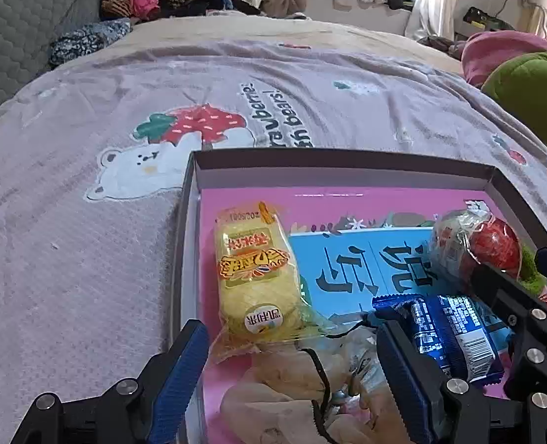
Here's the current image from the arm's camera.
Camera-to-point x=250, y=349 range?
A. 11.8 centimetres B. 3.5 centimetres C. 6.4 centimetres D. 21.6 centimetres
A

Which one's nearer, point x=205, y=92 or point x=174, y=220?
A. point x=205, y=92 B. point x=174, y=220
B

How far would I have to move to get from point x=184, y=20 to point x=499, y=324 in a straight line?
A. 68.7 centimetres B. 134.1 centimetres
B

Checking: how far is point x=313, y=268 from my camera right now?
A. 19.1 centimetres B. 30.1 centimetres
A

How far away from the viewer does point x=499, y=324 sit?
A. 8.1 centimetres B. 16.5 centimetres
B

